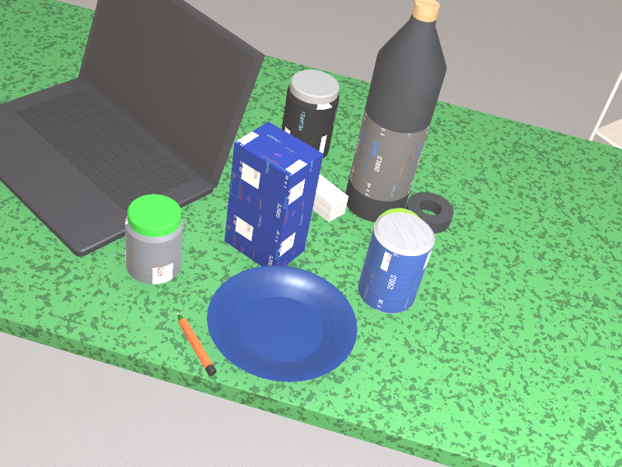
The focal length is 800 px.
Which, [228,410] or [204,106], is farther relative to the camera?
[228,410]

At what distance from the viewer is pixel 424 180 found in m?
1.20

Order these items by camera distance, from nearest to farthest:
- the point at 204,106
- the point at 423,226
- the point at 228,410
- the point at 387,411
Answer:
the point at 387,411 → the point at 423,226 → the point at 204,106 → the point at 228,410

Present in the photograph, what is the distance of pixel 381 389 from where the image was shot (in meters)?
0.91

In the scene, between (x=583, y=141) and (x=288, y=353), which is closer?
(x=288, y=353)

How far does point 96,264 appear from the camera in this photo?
0.98 m

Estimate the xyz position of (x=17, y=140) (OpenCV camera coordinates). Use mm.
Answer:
(-409, -130, 1113)

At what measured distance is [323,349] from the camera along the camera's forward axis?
92.9 centimetres

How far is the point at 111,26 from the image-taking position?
117.9 centimetres

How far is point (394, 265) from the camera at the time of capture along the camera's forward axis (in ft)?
3.06

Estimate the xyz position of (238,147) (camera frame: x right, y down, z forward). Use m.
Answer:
(-0.085, -0.101, 0.935)

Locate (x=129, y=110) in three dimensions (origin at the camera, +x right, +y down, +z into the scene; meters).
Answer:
(-0.269, -0.182, 1.184)

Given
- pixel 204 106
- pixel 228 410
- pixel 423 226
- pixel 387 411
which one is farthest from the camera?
pixel 228 410

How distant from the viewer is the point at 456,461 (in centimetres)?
87.1

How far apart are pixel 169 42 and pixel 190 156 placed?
161 mm

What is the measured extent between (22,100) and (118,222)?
0.985ft

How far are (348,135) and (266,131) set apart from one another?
1.064 ft

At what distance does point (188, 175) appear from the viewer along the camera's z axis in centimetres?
111.2

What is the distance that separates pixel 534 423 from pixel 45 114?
2.603 ft

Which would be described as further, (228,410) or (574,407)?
(228,410)

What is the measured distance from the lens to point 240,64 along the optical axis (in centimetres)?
103.7

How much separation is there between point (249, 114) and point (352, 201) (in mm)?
257

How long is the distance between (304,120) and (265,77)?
0.24 meters
